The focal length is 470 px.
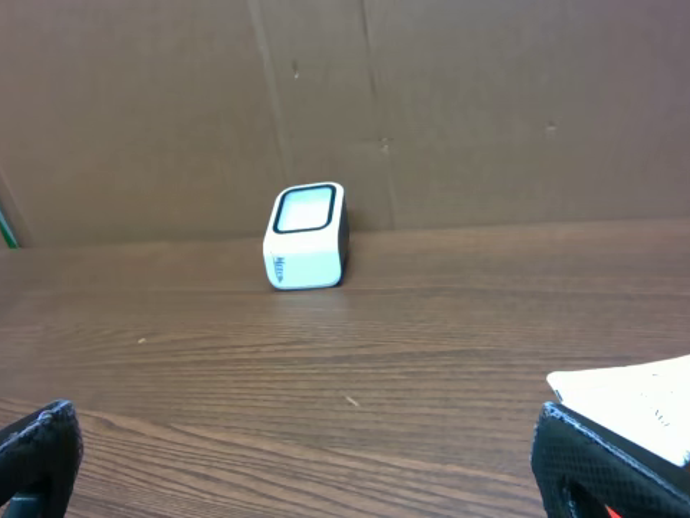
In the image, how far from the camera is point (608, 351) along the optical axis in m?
0.371

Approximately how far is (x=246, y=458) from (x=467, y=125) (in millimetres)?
437

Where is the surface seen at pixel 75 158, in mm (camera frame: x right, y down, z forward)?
(-480, -178, 787)

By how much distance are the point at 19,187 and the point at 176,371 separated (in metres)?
0.697

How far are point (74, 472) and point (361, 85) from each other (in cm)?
55.8

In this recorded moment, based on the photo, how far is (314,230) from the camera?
0.527 m

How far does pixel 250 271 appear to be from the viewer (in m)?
0.613

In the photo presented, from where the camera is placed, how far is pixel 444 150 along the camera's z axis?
585mm

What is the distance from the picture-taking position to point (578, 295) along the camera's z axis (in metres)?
0.442

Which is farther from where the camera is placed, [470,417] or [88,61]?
[88,61]

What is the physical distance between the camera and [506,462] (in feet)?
0.976

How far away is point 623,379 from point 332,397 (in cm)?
19.8

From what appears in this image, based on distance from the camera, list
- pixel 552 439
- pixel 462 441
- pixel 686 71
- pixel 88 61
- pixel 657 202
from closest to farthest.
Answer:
pixel 552 439, pixel 462 441, pixel 686 71, pixel 657 202, pixel 88 61

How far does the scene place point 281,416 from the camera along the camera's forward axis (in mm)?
363

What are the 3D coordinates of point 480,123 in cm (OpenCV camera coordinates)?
(15.7, -15.9, 55.9)

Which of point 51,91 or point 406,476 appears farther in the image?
point 51,91

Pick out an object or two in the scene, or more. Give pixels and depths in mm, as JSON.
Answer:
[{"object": "white tube", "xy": [682, 396], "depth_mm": 282}, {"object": "brown cardboard wall", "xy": [426, 100], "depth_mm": 565}, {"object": "scanner", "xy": [308, 236], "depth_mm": 522}]

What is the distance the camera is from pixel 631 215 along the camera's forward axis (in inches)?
21.88
